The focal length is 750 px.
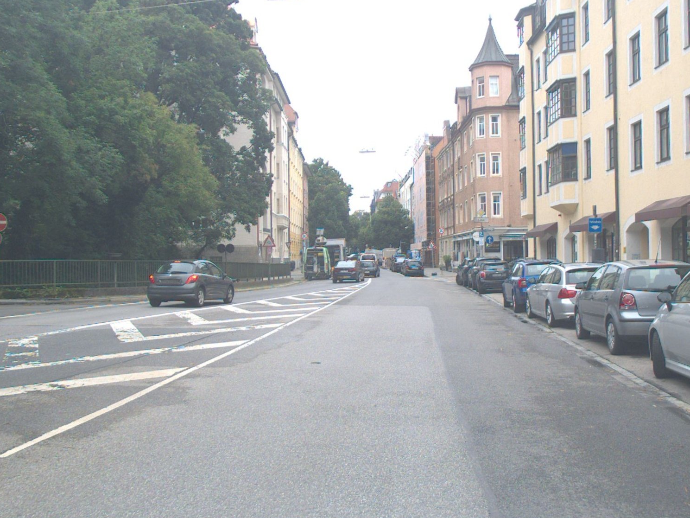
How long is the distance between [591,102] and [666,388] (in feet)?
96.0

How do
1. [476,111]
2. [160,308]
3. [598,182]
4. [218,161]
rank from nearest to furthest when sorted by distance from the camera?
[160,308] → [598,182] → [218,161] → [476,111]

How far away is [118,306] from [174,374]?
16.4 m

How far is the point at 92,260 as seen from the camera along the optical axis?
120 feet

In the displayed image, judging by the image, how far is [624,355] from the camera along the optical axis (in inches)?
461

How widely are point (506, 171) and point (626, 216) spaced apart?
35.1 meters

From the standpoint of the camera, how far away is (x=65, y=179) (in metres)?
28.0

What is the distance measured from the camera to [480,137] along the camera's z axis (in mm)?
66254

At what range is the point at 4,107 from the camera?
86.5 ft

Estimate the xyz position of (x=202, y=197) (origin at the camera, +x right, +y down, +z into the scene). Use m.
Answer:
(-6.72, -2.77, 35.74)

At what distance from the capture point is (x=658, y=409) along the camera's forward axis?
768 centimetres

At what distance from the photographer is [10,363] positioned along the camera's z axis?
1122cm

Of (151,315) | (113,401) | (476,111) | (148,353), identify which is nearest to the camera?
(113,401)

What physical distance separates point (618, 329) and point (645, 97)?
19.7 metres

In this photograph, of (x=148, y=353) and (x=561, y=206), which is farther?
(x=561, y=206)

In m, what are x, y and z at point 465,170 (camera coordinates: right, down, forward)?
(12.34, -8.58, 75.72)

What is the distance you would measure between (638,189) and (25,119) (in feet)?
74.7

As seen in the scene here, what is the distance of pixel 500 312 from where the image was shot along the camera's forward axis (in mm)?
22073

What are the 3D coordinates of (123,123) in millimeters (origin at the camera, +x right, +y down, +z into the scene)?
(-8932, -5224, 30508)

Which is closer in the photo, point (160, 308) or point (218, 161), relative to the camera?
point (160, 308)

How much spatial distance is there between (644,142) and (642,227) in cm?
368

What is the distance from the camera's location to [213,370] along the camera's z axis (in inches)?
405
